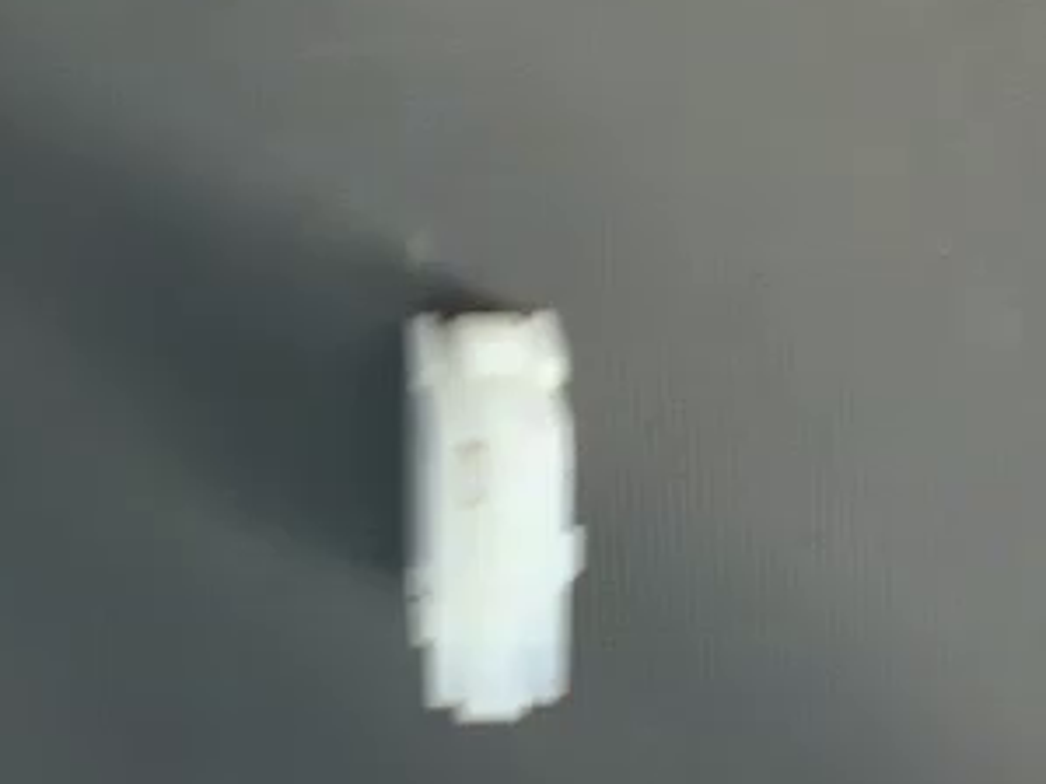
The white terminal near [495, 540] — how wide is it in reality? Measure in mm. about 13 mm
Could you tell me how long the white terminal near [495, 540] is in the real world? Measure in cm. about 3.1 cm
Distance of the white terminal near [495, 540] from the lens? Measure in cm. about 16.1 cm
